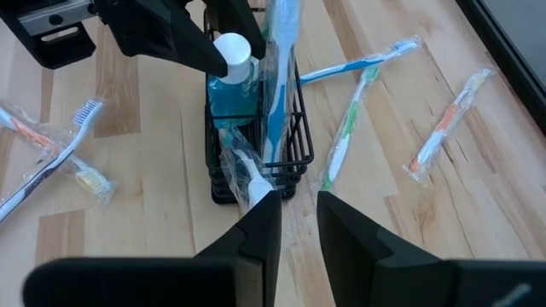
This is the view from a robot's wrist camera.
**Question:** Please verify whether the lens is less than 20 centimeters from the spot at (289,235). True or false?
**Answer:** false

